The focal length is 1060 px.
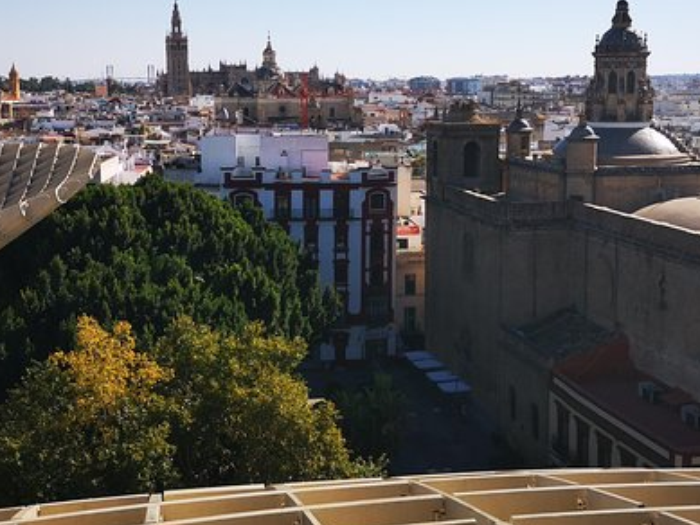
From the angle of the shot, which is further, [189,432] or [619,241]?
[619,241]

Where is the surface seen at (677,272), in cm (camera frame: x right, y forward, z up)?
(1007, 3269, -30)

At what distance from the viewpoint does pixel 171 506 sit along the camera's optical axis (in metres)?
16.7

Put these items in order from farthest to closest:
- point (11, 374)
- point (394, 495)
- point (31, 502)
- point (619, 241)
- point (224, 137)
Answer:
point (224, 137) → point (619, 241) → point (11, 374) → point (31, 502) → point (394, 495)

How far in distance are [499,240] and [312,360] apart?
1364 cm

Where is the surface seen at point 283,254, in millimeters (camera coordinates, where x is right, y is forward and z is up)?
(-2442, 38987, 305)

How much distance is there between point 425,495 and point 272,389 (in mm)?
9041

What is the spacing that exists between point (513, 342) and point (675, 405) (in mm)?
8048

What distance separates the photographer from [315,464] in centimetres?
2470

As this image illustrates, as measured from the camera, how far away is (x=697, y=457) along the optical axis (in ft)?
93.5

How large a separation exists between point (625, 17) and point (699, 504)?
31117 millimetres

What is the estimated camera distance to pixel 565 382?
35.1m

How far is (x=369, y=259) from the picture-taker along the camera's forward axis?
5017 centimetres

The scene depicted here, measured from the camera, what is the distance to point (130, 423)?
76.6ft

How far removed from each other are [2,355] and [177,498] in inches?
552

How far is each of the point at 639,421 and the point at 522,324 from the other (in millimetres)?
9625

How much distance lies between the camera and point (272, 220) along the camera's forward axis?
160ft

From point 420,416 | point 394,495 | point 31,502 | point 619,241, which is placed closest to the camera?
point 394,495

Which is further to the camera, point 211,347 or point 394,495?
point 211,347

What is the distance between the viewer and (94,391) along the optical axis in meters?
23.7

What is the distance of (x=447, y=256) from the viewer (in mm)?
46933

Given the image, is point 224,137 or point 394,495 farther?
point 224,137

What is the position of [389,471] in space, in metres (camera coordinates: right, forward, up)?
(1.30, 35.17, -6.84)
